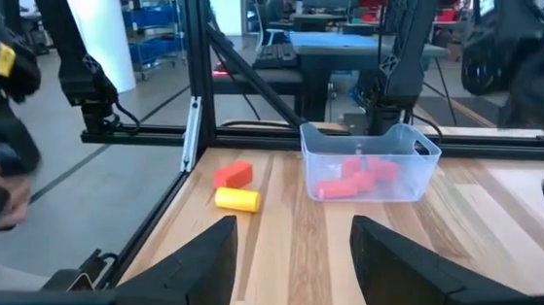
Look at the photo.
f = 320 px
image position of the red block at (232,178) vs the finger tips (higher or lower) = higher
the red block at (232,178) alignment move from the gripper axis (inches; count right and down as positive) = -2.4, 4.8
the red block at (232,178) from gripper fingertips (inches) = 15.4
